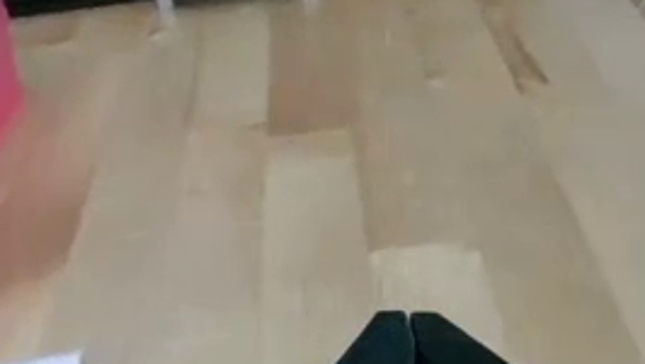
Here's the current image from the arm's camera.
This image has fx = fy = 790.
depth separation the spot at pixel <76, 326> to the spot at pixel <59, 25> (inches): 9.9
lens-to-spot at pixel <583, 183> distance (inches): 14.6
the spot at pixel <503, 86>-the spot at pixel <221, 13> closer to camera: spot at pixel <503, 86>
